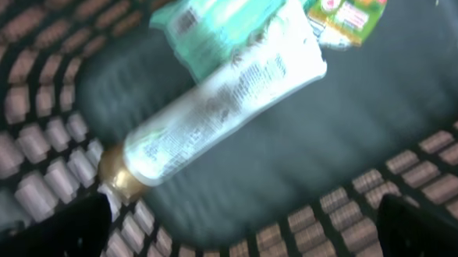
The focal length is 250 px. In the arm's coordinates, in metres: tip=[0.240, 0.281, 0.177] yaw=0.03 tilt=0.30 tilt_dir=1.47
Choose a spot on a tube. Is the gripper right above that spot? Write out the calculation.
Tube: at (215, 109)
Going straight down, the gripper lands at: (232, 131)
Gap right in the image ≈ -0.013 m
Gap up in the image ≈ 0.021 m
Image right, in the arm's axes = (cos(yaw), sin(yaw)) = (cos(0.03), sin(0.03)) = (1.000, 0.030)
Image up, in the arm's axes = (-sin(yaw), cos(yaw)) = (-0.030, 1.000)
Move = gap right × image right + gap up × image up = -0.013 × (1.000, 0.030) + 0.021 × (-0.030, 1.000) = (-0.014, 0.021) m
Target = tip + move = (0.240, 0.281) + (-0.014, 0.021) = (0.226, 0.302) m
Distance to move = √((-0.014)² + 0.021²) = 0.025 m
Lined up (within 0.02 m)? 0.025 ≥ 0.02, so no
